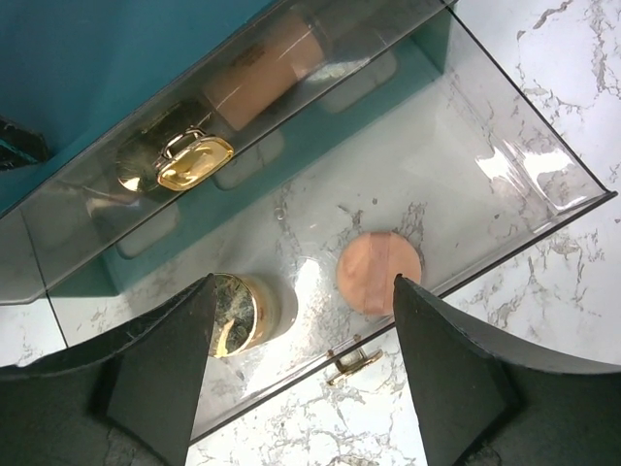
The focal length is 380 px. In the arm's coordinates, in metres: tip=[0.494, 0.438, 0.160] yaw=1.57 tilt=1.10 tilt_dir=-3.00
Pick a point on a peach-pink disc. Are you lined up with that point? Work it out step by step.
Peach-pink disc: pixel (378, 271)
Spot straight below the gripper: (352, 299)
Gap right in the picture ≈ 0.019 m
Gap up in the picture ≈ 0.019 m
Picture right, in the arm's axes = (cos(yaw), sin(yaw)) = (cos(1.57), sin(1.57)) = (0.001, 1.000)
Picture up, in the arm's axes = (-sin(yaw), cos(yaw)) = (-1.000, 0.001)
Move = gap right × picture right + gap up × picture up = 0.019 × (0.001, 1.000) + 0.019 × (-1.000, 0.001) = (-0.019, 0.019) m
New position = tip + move = (0.494, 0.438) + (-0.019, 0.019) = (0.475, 0.457) m
Distance to move = √((-0.019)² + 0.019²) = 0.027 m
Lined up (within 0.02 m)? 0.027 ≥ 0.02, so no
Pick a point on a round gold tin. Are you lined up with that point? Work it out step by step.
Round gold tin: pixel (236, 313)
Spot straight below the gripper: (352, 299)
Gap right in the picture ≈ -0.071 m
Gap up in the picture ≈ -0.009 m
Picture right, in the arm's axes = (cos(yaw), sin(yaw)) = (cos(1.57), sin(1.57)) = (0.001, 1.000)
Picture up, in the arm's axes = (-sin(yaw), cos(yaw)) = (-1.000, 0.001)
Move = gap right × picture right + gap up × picture up = -0.071 × (0.001, 1.000) + (-0.009) × (-1.000, 0.001) = (0.009, -0.071) m
New position = tip + move = (0.494, 0.438) + (0.009, -0.071) = (0.503, 0.367) m
Distance to move = √(0.009² + (-0.071)²) = 0.072 m
Lined up (within 0.02 m)? 0.072 ≥ 0.02, so no
